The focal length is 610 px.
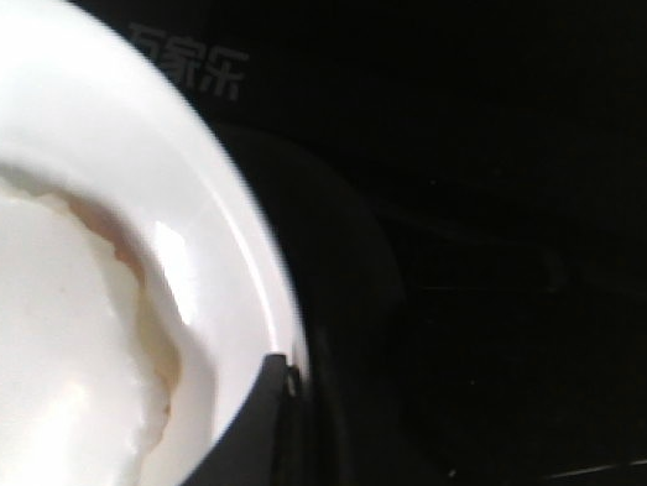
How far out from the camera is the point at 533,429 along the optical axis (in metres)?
0.16

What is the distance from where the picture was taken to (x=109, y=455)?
0.13 meters

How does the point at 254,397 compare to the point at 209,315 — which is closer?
the point at 254,397

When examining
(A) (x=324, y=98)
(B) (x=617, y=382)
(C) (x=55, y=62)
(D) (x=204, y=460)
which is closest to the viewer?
(D) (x=204, y=460)

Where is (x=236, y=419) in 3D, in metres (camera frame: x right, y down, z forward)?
(-0.012, 0.024, 0.083)

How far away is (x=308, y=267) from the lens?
0.17m

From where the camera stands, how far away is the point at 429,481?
68 millimetres

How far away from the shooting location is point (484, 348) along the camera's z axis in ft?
0.55

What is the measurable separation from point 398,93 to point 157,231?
8.3 centimetres

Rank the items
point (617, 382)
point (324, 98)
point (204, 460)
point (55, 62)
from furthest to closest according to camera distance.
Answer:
point (324, 98), point (617, 382), point (55, 62), point (204, 460)

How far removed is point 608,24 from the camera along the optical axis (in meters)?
0.16

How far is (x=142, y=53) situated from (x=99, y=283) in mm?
97

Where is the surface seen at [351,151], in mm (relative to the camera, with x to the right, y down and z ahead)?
(8, -27, 180)

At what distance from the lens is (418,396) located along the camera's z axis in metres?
0.17

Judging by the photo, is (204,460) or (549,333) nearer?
(204,460)

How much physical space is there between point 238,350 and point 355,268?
0.176 ft

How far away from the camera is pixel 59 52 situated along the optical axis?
0.13 metres

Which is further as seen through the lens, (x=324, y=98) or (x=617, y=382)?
(x=324, y=98)

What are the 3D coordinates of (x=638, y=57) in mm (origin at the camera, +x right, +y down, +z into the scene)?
(81, -48, 162)

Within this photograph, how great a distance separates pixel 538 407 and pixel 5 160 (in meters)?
0.15

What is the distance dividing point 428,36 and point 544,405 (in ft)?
0.35

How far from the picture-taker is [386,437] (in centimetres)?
7.6

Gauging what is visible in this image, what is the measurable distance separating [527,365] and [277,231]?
0.08 metres
